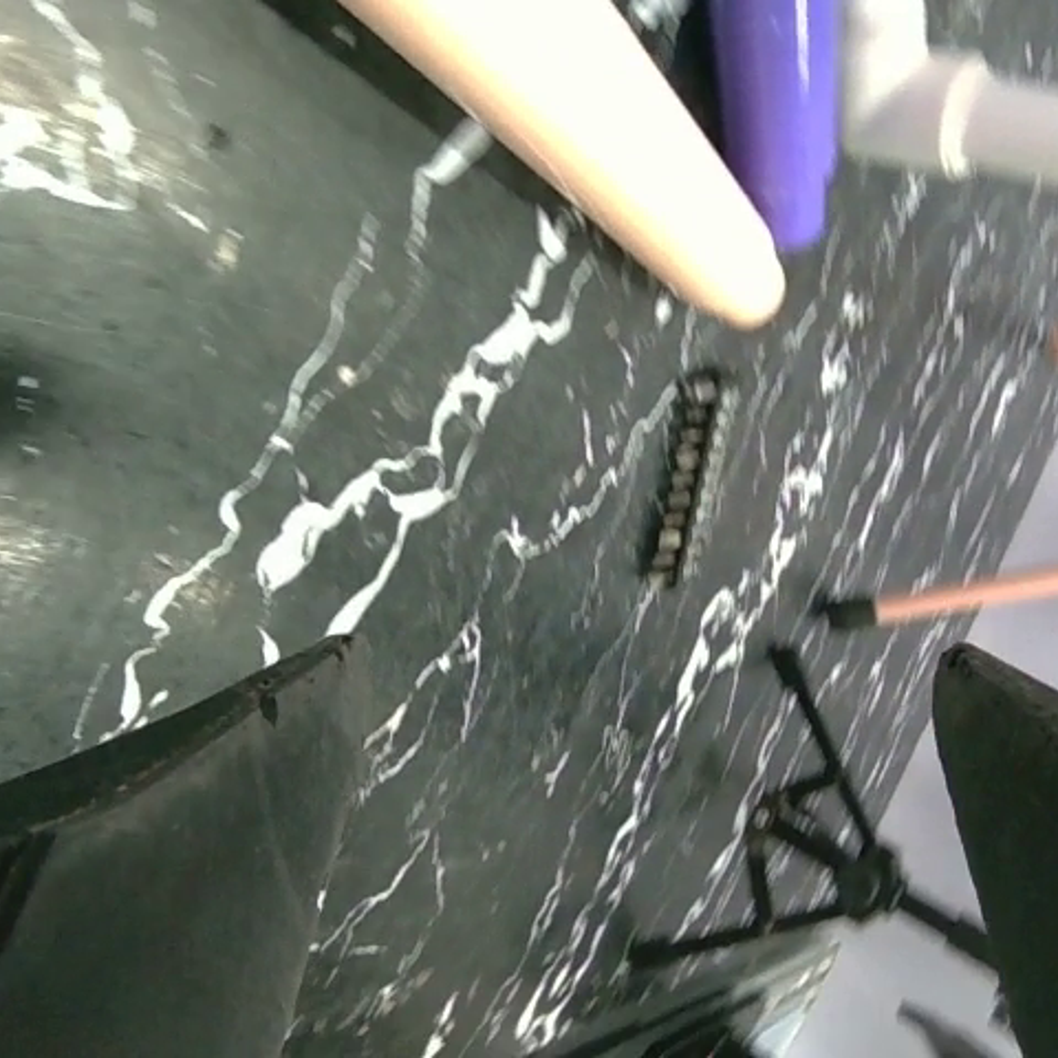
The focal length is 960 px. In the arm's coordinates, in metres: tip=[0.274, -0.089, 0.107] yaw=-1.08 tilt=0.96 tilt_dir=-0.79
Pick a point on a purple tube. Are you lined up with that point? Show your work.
Purple tube: at (779, 54)
Going straight down, the gripper lands at: (279, 463)
Gap right in the image ~ 0.140 m
Gap up in the image ~ 0.060 m
Image right, in the arm's axes = (cos(yaw), sin(yaw)) = (cos(-1.08), sin(-1.08)) = (0.471, -0.882)
Image up, in the arm's axes = (-sin(yaw), cos(yaw)) = (0.882, 0.471)
Move = gap right * image right + gap up * image up = 0.140 * (0.471, -0.882) + 0.060 * (0.882, 0.471) = (0.119, -0.095) m
New position = tip + move = (0.274, -0.089) + (0.119, -0.095) = (0.393, -0.184) m
Distance to move = sqrt(0.119**2 + (-0.095)**2) = 0.152 m
Lined up (within 0.02 m)? 0.152 >= 0.02, so no
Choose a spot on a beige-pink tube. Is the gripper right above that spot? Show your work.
Beige-pink tube: at (538, 65)
Going straight down, the gripper lands at: (279, 463)
Gap right in the image ~ 0.048 m
Gap up in the image ~ 0.071 m
Image right, in the arm's axes = (cos(yaw), sin(yaw)) = (cos(-1.08), sin(-1.08)) = (0.471, -0.882)
Image up, in the arm's axes = (-sin(yaw), cos(yaw)) = (0.882, 0.471)
Move = gap right * image right + gap up * image up = 0.048 * (0.471, -0.882) + 0.071 * (0.882, 0.471) = (0.085, -0.009) m
New position = tip + move = (0.274, -0.089) + (0.085, -0.009) = (0.359, -0.098) m
Distance to move = sqrt(0.085**2 + (-0.009)**2) = 0.085 m
Lined up (within 0.02 m)? 0.085 >= 0.02, so no
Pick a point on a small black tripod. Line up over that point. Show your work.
Small black tripod: at (869, 880)
Going straight down, the gripper lands at: (279, 463)
Gap right in the image ~ 0.180 m
Gap up in the image ~ -0.287 m
Image right, in the arm's axes = (cos(yaw), sin(yaw)) = (cos(-1.08), sin(-1.08)) = (0.471, -0.882)
Image up, in the arm's axes = (-sin(yaw), cos(yaw)) = (0.882, 0.471)
Move = gap right * image right + gap up * image up = 0.180 * (0.471, -0.882) + (-0.287) * (0.882, 0.471) = (-0.168, -0.294) m
New position = tip + move = (0.274, -0.089) + (-0.168, -0.294) = (0.106, -0.383) m
Distance to move = sqrt((-0.168)**2 + (-0.294)**2) = 0.339 m
Lined up to begin with (within 0.02 m)? 0.339 >= 0.02, so no
